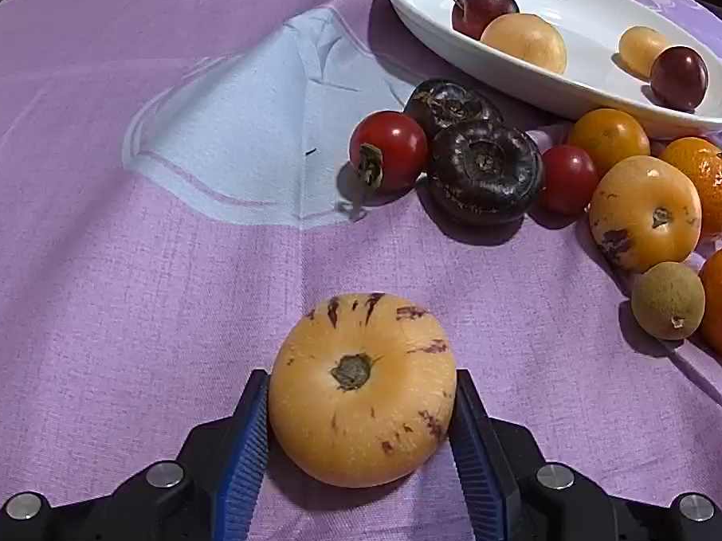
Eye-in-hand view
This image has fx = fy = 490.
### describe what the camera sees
A gripper is closed around or positioned at a round yellow-orange fruit with purple streaks on a purple cloth, with assorted small fruits and a white dish further back.

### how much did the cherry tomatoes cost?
Can't tell the price from a photo.

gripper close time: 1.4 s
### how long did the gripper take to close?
It took 1.4 s.

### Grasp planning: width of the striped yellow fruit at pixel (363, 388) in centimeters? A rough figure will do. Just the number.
4

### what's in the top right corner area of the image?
A white dish with a few small round fruits on it.

